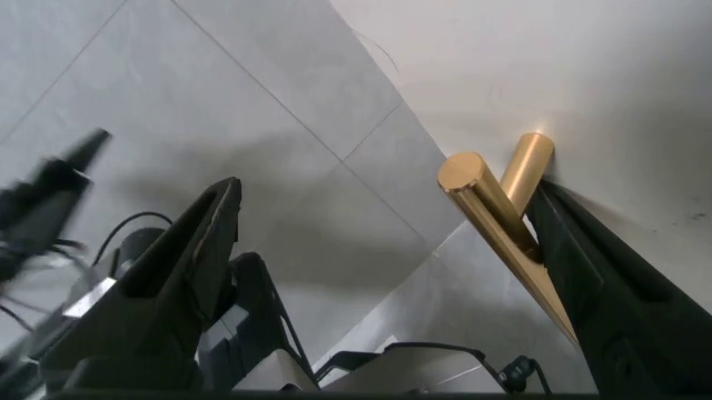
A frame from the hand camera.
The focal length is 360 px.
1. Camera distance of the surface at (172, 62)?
20.7 inches or so.
